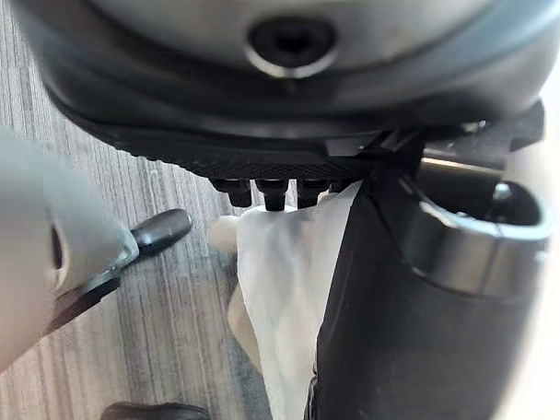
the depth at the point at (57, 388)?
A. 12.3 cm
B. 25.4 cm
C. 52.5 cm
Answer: C.
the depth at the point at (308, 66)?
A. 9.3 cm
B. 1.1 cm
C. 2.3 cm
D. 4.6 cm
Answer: D.
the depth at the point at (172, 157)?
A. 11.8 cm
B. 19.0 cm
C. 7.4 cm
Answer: C.
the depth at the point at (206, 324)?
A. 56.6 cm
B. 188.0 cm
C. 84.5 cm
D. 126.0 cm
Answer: A.
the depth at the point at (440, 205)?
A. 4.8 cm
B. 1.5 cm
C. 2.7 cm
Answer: A.
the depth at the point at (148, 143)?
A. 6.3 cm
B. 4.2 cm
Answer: A.
